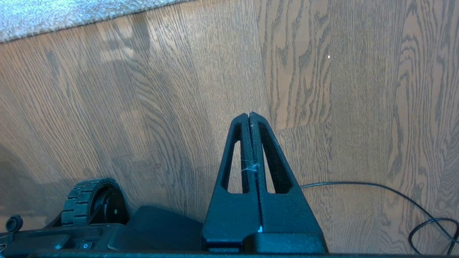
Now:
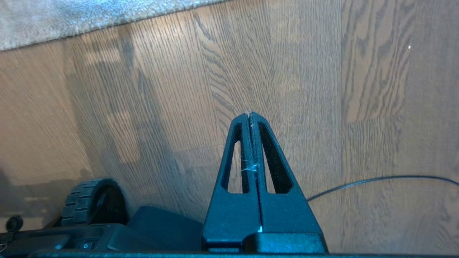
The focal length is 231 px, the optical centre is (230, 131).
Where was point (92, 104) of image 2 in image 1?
[24, 111]
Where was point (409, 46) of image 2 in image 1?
[329, 56]
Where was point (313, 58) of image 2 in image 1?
[235, 67]
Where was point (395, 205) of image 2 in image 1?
[335, 211]
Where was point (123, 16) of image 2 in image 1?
[41, 26]
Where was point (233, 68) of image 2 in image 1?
[157, 77]
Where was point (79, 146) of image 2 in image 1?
[15, 151]
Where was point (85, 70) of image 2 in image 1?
[12, 77]
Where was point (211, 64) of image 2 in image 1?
[135, 73]
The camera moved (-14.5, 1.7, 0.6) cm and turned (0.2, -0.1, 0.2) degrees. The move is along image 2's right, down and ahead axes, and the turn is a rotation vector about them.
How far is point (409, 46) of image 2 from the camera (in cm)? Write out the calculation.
Match in image 1: (329, 56)
Lens distortion: small
Corrected for the turn = (329, 56) rotated by (-0.2, 0.1, -0.2) degrees = (329, 56)
Shift in x = 329 - 409 = -80 px
Pixels from centre = 329 - 230 = 99 px
Depth = (focal length * move right - pixels from centre * move ahead) / shift = (231 * (-14.5) - 99 * 0.6) / (-80) = (-3349.5 - 59.4) / (-80) = -3408.9 / (-80) = 42.6 cm
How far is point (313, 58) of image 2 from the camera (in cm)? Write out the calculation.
Match in image 1: (235, 67)
Lens distortion: small
Corrected for the turn = (235, 67) rotated by (-0.2, 0.1, -0.2) degrees = (235, 68)
Shift in x = 235 - 313 = -78 px
Pixels from centre = 235 - 230 = 5 px
Depth = (focal length * move right - pixels from centre * move ahead) / shift = (231 * (-14.5) - 5 * 0.6) / (-78) = (-3349.5 - 3) / (-78) = -3352.5 / (-78) = 43.0 cm
